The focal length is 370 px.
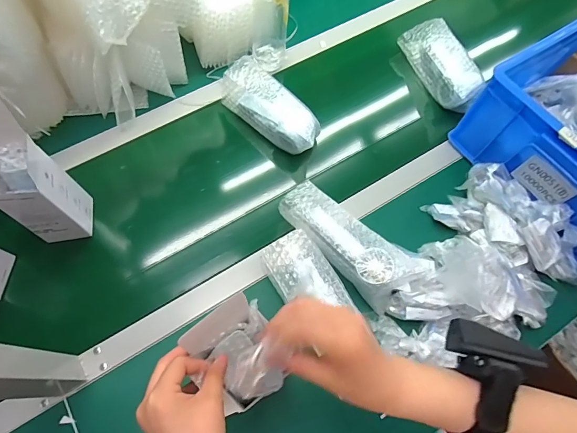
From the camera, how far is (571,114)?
62.7cm

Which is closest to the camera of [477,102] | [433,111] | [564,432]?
[564,432]

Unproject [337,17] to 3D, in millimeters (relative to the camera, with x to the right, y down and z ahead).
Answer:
(132, -550, 1027)

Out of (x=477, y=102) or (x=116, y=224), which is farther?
(x=116, y=224)

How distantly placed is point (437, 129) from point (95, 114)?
0.670 metres

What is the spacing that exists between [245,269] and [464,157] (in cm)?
43.7

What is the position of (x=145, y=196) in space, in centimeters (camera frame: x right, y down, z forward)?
(-35.7, -5.0, 89.2)

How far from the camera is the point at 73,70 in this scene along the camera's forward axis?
22.81 inches

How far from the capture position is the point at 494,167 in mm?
608

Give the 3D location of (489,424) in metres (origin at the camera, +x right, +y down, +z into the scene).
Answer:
(0.156, 0.163, 0.300)

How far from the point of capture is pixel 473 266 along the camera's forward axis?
0.489 m

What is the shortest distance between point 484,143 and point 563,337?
876mm

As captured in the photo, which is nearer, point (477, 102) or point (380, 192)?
point (477, 102)

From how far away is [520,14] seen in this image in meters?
1.367

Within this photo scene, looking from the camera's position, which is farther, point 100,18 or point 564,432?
point 100,18

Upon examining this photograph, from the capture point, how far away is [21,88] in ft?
1.715

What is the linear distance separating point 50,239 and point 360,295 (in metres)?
0.490

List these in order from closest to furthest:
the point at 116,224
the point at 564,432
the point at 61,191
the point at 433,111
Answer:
the point at 564,432, the point at 61,191, the point at 433,111, the point at 116,224

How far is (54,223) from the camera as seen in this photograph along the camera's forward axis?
51.9 cm

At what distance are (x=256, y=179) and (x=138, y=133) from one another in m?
0.472

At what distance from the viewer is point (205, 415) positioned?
0.957 feet

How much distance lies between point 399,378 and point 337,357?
0.070 metres

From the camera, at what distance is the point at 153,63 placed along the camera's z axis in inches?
24.23
